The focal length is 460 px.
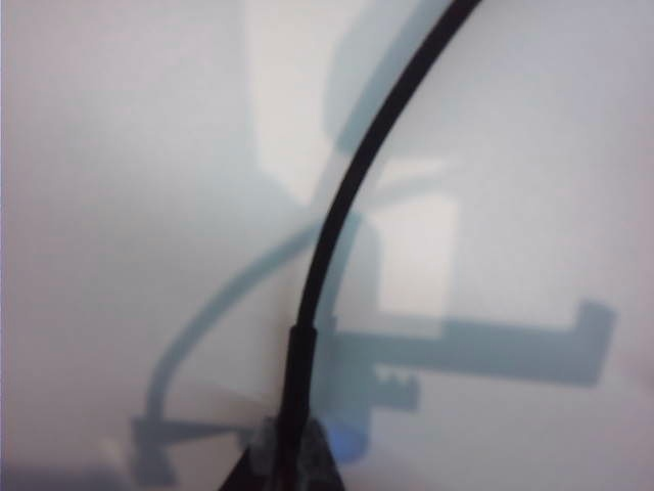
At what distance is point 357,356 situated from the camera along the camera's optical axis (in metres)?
0.102

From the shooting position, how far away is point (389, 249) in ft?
0.306

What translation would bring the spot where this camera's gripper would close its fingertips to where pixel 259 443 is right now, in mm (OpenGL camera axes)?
(-5, 0, 10)

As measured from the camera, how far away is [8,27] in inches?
3.31

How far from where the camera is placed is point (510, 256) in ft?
0.302

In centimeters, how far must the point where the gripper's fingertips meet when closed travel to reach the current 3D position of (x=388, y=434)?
2.7

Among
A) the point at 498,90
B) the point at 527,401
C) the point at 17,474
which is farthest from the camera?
the point at 17,474

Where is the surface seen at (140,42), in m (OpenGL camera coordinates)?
(-0.034, 0.036, -0.084)

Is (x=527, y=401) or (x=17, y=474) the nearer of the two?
(x=527, y=401)

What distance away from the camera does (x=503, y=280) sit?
3.70 inches

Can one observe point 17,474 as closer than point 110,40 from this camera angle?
No

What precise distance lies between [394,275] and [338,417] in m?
0.039

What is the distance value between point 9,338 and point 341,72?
96 mm

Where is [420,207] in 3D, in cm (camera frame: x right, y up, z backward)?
(1.7, 0.7, -9.0)

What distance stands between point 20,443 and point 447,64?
0.135 metres

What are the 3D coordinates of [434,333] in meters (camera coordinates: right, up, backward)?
(0.022, -0.019, -0.099)

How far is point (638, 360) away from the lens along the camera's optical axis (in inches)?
3.86

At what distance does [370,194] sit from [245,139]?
0.085 feet

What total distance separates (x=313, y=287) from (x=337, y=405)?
0.110 feet

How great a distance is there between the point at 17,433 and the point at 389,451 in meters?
0.094

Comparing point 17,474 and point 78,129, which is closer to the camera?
point 78,129

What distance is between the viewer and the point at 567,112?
82 millimetres

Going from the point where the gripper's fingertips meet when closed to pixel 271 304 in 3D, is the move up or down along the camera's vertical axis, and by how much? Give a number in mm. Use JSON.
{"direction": "up", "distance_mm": 24}

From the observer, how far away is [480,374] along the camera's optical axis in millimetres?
102

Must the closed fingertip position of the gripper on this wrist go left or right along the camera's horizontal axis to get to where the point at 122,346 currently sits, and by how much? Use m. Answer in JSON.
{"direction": "left", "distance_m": 0.039}

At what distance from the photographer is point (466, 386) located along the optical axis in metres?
0.103

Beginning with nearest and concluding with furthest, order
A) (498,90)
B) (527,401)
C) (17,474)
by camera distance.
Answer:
(498,90), (527,401), (17,474)
